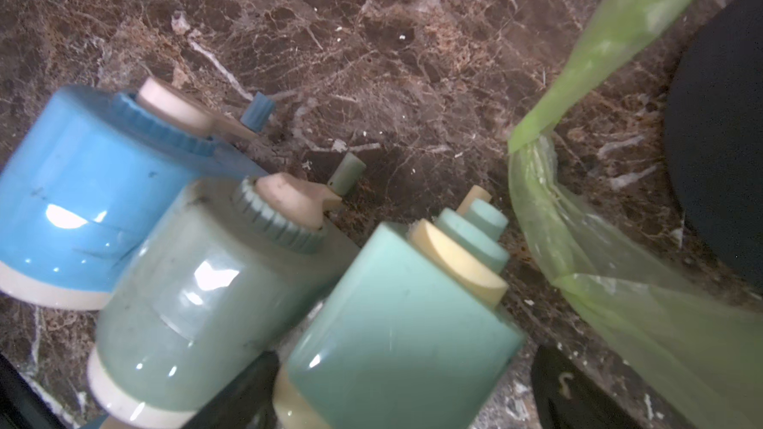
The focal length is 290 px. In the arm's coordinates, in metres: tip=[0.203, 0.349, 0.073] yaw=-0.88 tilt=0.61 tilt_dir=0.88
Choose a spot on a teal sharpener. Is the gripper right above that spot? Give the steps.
Teal sharpener: at (400, 300)
Spot straight below the gripper: (411, 364)
Gap right in the picture ~ -0.001 m
Gap up in the picture ~ 0.023 m
Picture right, in the arm's axes = (cos(yaw), sin(yaw)) = (cos(-0.88), sin(-0.88)) = (0.637, -0.771)
Picture up, in the arm's axes = (-sin(yaw), cos(yaw)) = (0.771, 0.637)
Move = gap right * picture right + gap up * picture up = -0.001 * (0.637, -0.771) + 0.023 * (0.771, 0.637) = (0.017, 0.015) m
Target = tip + move = (0.203, 0.349) + (0.017, 0.015) = (0.220, 0.364) m
Length of the move = sqrt(0.017**2 + 0.015**2) = 0.023 m
Lined up (within 0.02 m)? 0.023 >= 0.02, so no
